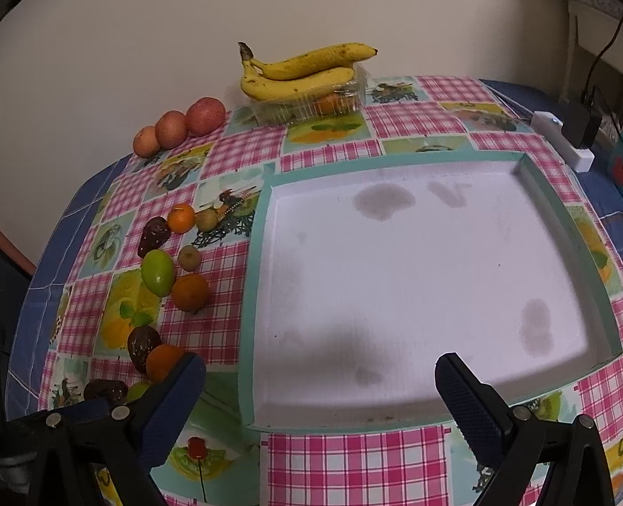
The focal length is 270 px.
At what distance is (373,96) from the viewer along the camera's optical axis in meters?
0.406

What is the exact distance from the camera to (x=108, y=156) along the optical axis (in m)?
0.565

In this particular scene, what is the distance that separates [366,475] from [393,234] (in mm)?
193

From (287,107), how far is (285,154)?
0.310ft

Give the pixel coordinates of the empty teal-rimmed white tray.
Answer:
[596, 291]

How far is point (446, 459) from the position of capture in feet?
0.403

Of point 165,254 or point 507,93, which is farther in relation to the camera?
point 507,93

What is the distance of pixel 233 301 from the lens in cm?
23.5

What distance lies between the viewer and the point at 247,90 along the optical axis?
0.349m

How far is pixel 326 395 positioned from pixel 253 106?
1.274 feet

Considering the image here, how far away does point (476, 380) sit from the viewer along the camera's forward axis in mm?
72

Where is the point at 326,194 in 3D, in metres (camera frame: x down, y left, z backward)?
(-0.060, -0.015, -0.279)

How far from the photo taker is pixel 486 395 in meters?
0.063

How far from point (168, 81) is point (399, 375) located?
64.9 centimetres

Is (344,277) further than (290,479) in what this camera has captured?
Yes

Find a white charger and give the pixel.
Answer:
[561,141]

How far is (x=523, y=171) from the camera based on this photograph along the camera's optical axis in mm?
228

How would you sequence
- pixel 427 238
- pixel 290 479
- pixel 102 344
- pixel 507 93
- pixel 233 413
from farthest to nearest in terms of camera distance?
pixel 507 93 > pixel 102 344 > pixel 427 238 > pixel 233 413 > pixel 290 479

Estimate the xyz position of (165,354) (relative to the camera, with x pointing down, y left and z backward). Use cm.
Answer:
(7.8, 11.7, -18.3)

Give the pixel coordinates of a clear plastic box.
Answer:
[320, 102]
